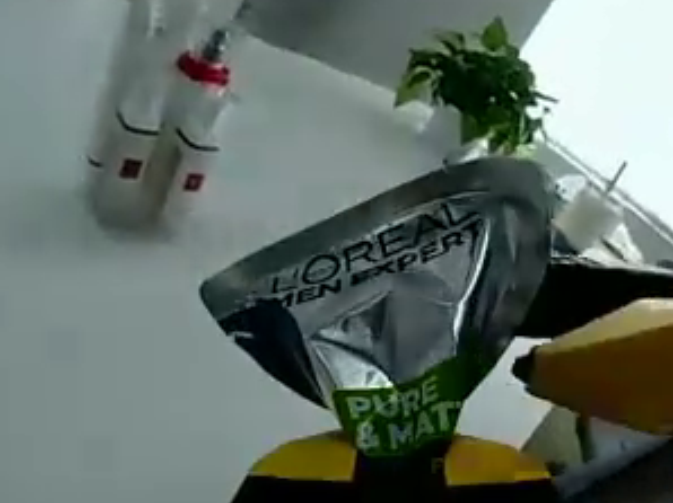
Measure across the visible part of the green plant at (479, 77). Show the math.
True size ~ 32.5 cm
Opposite edges: (429, 50), (540, 111)
Size in the image = sqrt((540 - 429)**2 + (111 - 50)**2) = 127 px
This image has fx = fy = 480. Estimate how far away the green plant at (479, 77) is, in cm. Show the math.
Depth = focal length * true size / size in the image = 480 * 32.5 / 127 = 122.8 cm
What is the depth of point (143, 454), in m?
0.181
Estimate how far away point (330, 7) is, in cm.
305.9
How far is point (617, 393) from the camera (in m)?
0.084
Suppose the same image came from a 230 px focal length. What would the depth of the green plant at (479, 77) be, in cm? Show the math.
Depth = focal length * true size / size in the image = 230 * 32.5 / 127 = 58.9 cm
